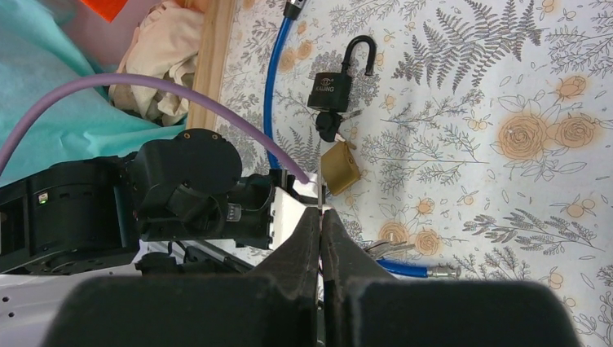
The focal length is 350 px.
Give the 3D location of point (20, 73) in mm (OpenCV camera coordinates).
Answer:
(-455, -159, 580)

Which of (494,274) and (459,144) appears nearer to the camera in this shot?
(494,274)

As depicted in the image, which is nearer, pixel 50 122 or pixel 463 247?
pixel 463 247

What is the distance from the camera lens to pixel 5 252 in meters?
0.256

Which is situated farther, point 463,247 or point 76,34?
point 76,34

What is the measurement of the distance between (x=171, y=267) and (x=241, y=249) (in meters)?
0.114

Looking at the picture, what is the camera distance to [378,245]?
0.414 metres

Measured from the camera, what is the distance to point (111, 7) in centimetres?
47.9

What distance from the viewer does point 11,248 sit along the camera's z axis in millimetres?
257

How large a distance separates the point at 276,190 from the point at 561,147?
25.5 centimetres

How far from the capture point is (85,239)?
0.832ft

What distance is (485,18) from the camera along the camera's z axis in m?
0.347

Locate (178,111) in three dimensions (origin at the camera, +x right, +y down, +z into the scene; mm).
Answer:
(-249, -122, 701)

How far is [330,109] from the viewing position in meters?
0.459

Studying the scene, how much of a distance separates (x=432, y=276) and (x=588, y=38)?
25.9 centimetres

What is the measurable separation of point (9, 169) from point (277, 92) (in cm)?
41.2

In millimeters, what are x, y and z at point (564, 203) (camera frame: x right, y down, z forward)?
(221, 26, 288)

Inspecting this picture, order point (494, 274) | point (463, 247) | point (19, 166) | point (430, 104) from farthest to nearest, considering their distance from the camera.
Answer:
point (19, 166), point (430, 104), point (463, 247), point (494, 274)

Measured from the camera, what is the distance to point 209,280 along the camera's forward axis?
3.4 cm

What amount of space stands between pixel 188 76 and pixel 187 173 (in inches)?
18.67

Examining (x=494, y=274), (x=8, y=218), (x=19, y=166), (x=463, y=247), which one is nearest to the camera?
(x=8, y=218)

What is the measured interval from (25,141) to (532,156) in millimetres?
688

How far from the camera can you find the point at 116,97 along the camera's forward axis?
0.701m
